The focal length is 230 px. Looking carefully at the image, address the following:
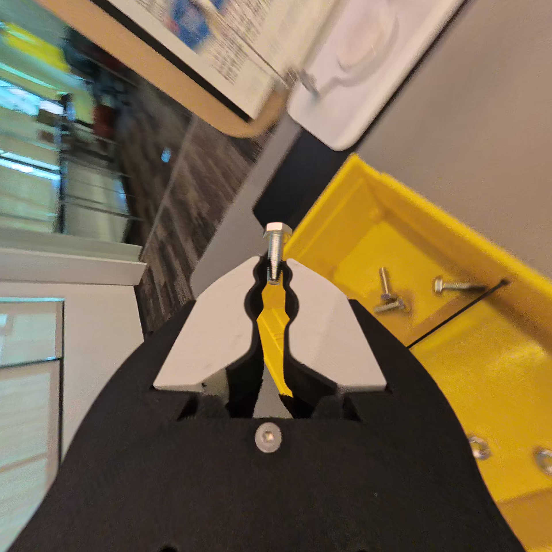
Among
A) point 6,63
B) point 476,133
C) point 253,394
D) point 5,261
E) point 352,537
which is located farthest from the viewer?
point 6,63

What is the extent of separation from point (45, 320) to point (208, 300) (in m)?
3.237

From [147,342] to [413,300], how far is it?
0.852 feet

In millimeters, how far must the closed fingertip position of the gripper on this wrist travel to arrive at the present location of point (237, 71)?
189

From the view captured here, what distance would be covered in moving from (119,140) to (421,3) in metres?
5.767

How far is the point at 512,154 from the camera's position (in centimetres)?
20.8

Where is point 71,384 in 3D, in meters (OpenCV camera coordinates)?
(-1.824, 0.969, 2.068)

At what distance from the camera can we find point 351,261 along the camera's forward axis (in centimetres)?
30.4

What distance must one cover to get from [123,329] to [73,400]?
0.799 m

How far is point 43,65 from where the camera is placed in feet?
13.476

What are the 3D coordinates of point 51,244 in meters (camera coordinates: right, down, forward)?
(-2.479, -0.345, 2.562)

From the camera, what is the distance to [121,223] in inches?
142.50

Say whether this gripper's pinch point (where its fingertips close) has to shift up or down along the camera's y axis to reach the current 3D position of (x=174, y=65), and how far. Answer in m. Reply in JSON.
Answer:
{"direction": "up", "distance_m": 0.175}

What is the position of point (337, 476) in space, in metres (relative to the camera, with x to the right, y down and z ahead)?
(0.012, 0.039, 0.044)

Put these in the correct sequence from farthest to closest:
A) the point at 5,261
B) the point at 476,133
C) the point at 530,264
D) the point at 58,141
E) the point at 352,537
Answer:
1. the point at 58,141
2. the point at 5,261
3. the point at 476,133
4. the point at 530,264
5. the point at 352,537

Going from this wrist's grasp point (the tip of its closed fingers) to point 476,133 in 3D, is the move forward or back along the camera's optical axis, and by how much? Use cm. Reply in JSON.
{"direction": "forward", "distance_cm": 8.2}

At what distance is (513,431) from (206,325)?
10.83 inches

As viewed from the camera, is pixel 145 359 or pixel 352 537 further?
pixel 145 359

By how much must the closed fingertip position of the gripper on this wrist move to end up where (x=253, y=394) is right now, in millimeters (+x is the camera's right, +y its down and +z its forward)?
(-38, 210, 249)

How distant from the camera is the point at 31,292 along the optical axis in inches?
94.62

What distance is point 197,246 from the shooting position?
6.895ft

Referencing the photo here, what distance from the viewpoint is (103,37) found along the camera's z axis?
18.6 cm

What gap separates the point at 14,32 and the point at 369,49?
6.436m

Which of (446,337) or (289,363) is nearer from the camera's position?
(289,363)

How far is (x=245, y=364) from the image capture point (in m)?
0.070

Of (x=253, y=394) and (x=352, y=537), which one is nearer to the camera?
(x=352, y=537)

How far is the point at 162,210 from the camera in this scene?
9.031 ft
